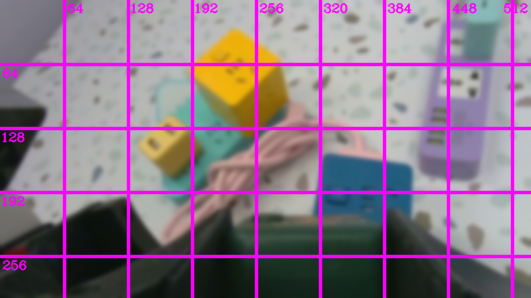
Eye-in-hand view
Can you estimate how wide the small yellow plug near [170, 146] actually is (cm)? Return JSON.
{"value_cm": 4.6}

